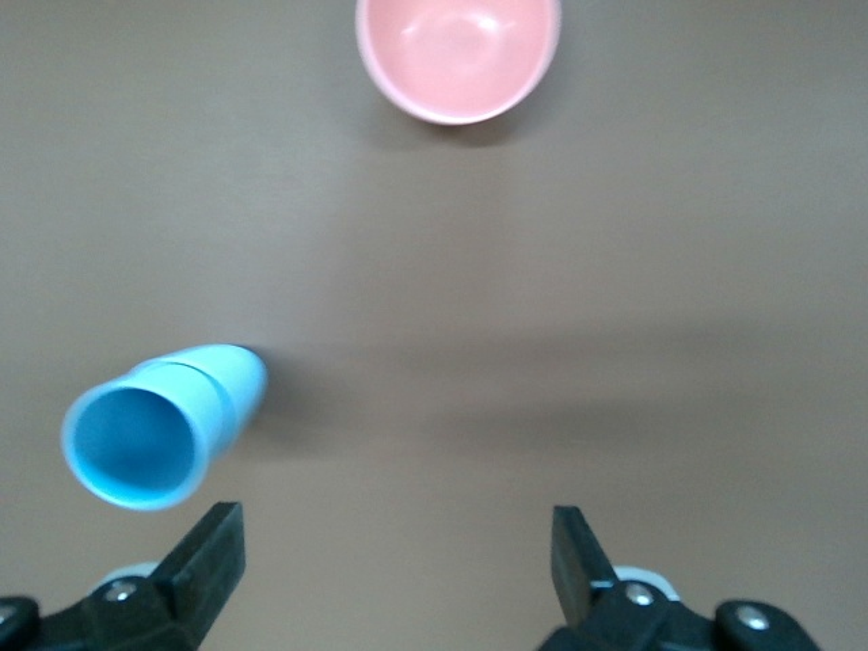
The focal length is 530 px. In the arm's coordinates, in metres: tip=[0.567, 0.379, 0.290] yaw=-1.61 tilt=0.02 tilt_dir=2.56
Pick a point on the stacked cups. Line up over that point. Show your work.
Stacked cups: at (156, 421)
Spot straight below the gripper: (424, 352)
Error right in the picture ≈ -0.189 m
Error up in the picture ≈ -0.031 m
Picture right, in the arm's axes = (cos(yaw), sin(yaw)) = (cos(-1.61), sin(-1.61)) = (-0.039, -0.999)
Picture up, in the arm's axes = (-sin(yaw), cos(yaw)) = (0.999, -0.039)
Move = error right * picture right + error up * picture up = -0.189 * (-0.039, -0.999) + (-0.031) * (0.999, -0.039) = (-0.024, 0.190) m
Target = tip + move = (0.567, 0.379) + (-0.024, 0.190) = (0.543, 0.569) m
Length of the move = sqrt((-0.024)^2 + 0.190^2) = 0.192 m
Lined up to begin with (within 0.02 m)? 0.192 >= 0.02, so no
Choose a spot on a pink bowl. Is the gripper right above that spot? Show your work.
Pink bowl: at (460, 54)
Spot straight below the gripper: (424, 352)
Error right in the picture ≈ 0.032 m
Error up in the picture ≈ 0.234 m
Picture right, in the arm's axes = (cos(yaw), sin(yaw)) = (cos(-1.61), sin(-1.61)) = (-0.039, -0.999)
Picture up, in the arm's axes = (-sin(yaw), cos(yaw)) = (0.999, -0.039)
Move = error right * picture right + error up * picture up = 0.032 * (-0.039, -0.999) + 0.234 * (0.999, -0.039) = (0.233, -0.041) m
Target = tip + move = (0.567, 0.379) + (0.233, -0.041) = (0.800, 0.338) m
Length of the move = sqrt(0.233^2 + (-0.041)^2) = 0.237 m
Lined up (within 0.02 m)? 0.237 >= 0.02, so no
